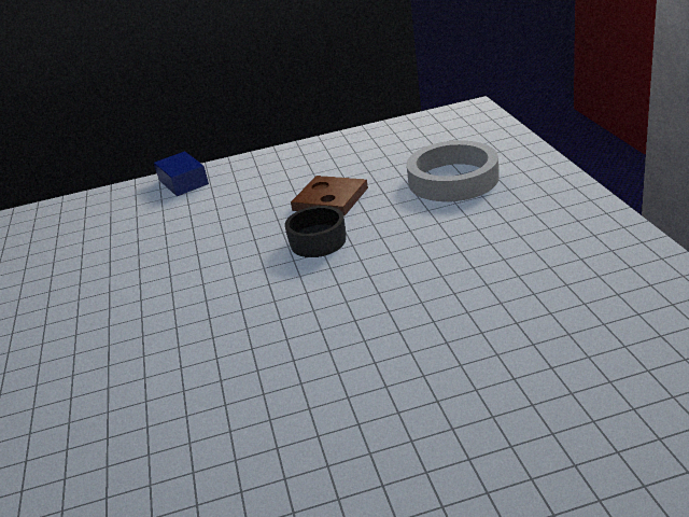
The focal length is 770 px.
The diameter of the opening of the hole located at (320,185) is 2.0 cm.
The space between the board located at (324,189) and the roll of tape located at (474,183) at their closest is 4.4 cm.
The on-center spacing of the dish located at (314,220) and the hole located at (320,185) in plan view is 10.1 cm.
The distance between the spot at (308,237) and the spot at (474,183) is 18.5 cm.
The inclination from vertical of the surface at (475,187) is 0 deg.
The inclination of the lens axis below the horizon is 32 deg.
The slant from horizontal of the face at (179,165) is 0 deg.
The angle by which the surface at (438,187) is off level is 90 deg.
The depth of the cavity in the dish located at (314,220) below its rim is 1.9 cm.
